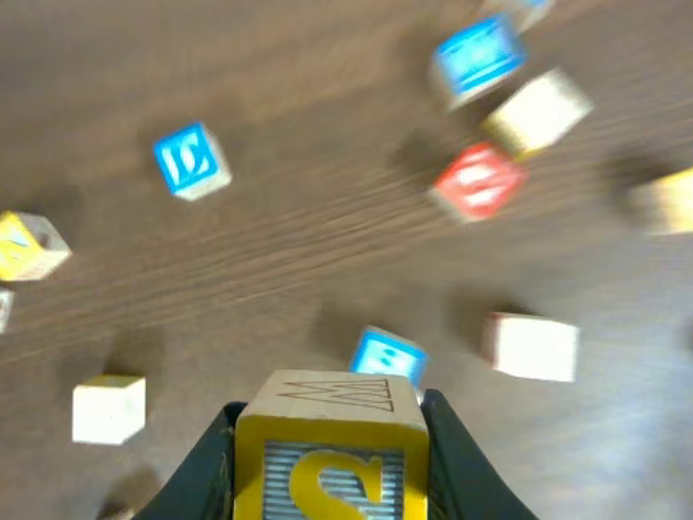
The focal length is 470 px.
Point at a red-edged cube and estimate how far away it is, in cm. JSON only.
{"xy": [477, 185], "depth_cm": 25.3}
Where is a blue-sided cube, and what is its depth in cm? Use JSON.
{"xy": [387, 354], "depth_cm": 25.7}
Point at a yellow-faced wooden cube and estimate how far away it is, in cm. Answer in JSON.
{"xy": [329, 425], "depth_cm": 7.8}
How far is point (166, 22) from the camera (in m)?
0.304
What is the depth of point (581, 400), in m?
0.277
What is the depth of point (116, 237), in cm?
30.4
